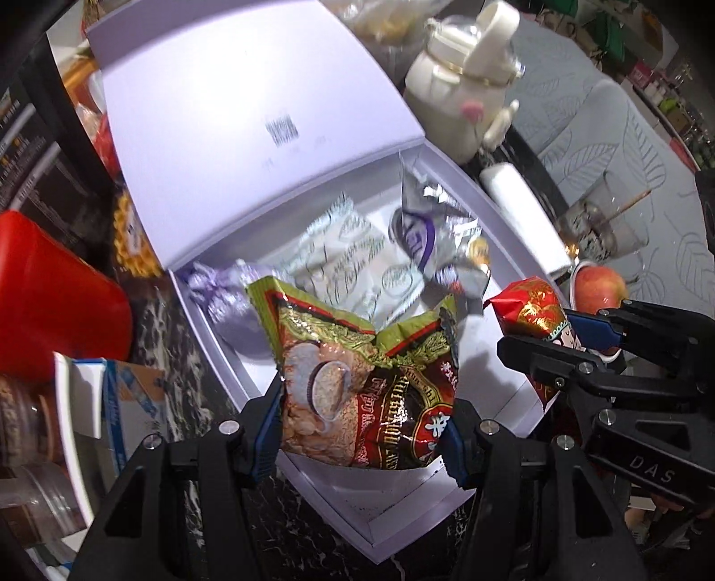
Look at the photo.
* **the surface at [298, 148] camera distance (cm):** 16
* **the surface at [351, 183] z-depth (cm):** 19
* **distance camera to the surface at [141, 207] (cm):** 13
* **sensor-to-surface at [369, 100] distance (cm):** 17
